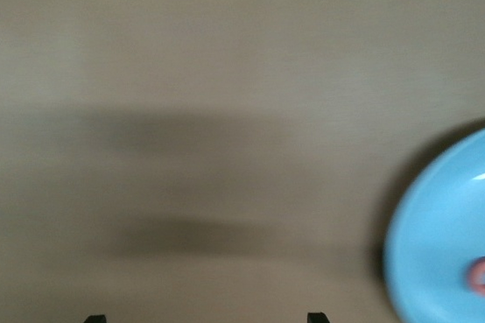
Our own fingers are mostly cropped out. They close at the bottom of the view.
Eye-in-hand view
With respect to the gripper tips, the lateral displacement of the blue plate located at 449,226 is 18.2 centimeters to the right.
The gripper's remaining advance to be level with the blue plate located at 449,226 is 9.8 centimeters.
